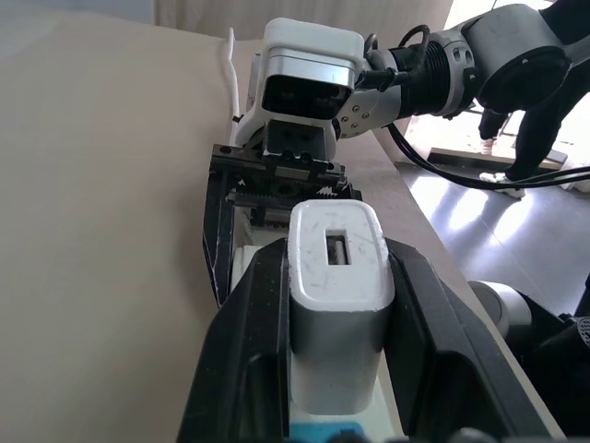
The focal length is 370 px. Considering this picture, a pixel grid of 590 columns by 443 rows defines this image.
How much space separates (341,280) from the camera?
76 millimetres

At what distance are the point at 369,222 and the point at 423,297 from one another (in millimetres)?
26

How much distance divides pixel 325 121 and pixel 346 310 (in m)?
0.14

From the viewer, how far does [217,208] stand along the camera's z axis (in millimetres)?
182

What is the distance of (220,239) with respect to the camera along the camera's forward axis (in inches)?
6.74

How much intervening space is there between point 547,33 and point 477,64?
4.5cm

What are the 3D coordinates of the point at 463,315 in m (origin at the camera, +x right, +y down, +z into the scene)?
(0.030, 0.017, 0.064)

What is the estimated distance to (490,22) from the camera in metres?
0.26

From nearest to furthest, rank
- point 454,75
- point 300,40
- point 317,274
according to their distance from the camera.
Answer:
1. point 317,274
2. point 300,40
3. point 454,75

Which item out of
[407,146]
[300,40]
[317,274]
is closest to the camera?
[317,274]

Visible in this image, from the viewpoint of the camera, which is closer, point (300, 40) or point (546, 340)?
point (300, 40)

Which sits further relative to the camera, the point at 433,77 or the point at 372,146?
the point at 372,146

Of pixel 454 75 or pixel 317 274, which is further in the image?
pixel 454 75

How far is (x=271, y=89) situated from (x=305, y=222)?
0.10 metres

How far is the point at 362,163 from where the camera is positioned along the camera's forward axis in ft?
1.12

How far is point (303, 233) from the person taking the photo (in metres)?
0.09

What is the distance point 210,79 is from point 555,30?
1.162 ft

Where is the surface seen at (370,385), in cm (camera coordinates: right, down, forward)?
(1.9, 4.0, 8.9)

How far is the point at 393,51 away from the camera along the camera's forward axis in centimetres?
26.2

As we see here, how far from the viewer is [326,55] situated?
0.16 m

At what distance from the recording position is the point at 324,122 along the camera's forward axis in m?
0.19

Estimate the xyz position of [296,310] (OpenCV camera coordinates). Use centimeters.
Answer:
(0.0, 1.8, 7.4)

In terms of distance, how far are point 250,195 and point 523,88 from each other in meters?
0.21
